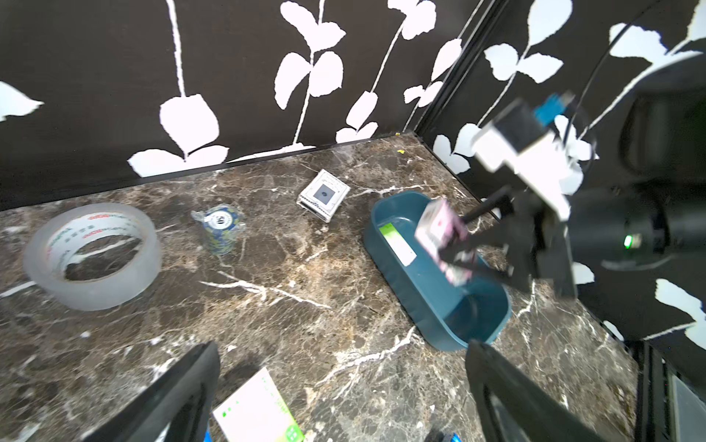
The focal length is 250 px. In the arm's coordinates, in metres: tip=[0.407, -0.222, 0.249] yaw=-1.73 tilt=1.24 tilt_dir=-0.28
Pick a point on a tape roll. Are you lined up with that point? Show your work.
Tape roll: pixel (91, 256)
Going straight down, the gripper lands at: (275, 417)
Error right in the image ≈ -0.232 m
Error up in the image ≈ 0.132 m
Image right, in the arm's axes = (cos(yaw), sin(yaw)) = (cos(-1.73), sin(-1.73)) = (-0.159, -0.987)
Image up, in the arm's axes = (-sin(yaw), cos(yaw)) = (0.987, -0.159)
Move = error right × image right + error up × image up = -0.232 × (-0.159, -0.987) + 0.132 × (0.987, -0.159) = (0.167, 0.208) m
New position = tip + move = (0.407, -0.222) + (0.167, 0.208) = (0.574, -0.014) m
Length of the move = √(0.167² + 0.208²) = 0.267 m
Lined up (within 0.02 m)? 0.267 ≥ 0.02, so no
